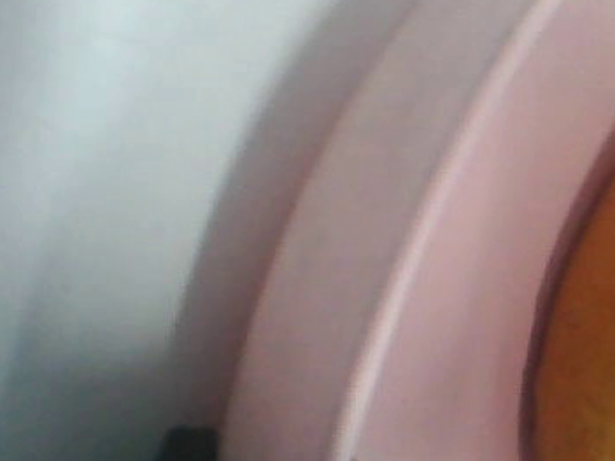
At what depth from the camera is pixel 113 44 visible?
10.9 centimetres

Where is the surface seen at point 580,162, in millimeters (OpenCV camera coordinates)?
(47, -12, 157)

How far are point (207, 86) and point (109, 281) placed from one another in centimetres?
3.0

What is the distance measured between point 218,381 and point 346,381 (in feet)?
0.167

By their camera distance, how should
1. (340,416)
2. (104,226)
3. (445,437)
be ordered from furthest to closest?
(445,437) → (104,226) → (340,416)

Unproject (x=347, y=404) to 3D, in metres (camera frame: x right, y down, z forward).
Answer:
(0.004, 0.017, 0.083)

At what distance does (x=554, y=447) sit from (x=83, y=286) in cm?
9.2

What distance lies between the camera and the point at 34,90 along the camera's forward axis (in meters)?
0.102

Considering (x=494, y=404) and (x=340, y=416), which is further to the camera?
(x=494, y=404)

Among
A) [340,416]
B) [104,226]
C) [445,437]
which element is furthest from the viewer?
[445,437]

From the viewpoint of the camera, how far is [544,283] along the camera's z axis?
0.161m

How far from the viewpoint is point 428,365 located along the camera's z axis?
140mm

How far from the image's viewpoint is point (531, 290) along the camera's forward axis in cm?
15.9

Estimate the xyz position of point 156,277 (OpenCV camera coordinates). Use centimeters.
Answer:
(-2.1, 0.7, 12.0)

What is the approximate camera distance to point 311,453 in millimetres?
86

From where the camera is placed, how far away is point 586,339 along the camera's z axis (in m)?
0.159

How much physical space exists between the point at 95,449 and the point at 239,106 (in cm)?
5.2

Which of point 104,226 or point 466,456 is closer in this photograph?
point 104,226

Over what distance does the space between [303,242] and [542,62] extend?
0.212 feet

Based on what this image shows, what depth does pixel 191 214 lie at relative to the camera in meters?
0.123

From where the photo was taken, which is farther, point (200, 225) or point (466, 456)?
point (466, 456)

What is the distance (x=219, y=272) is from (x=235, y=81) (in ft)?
0.091

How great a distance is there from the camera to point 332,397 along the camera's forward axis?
0.277ft
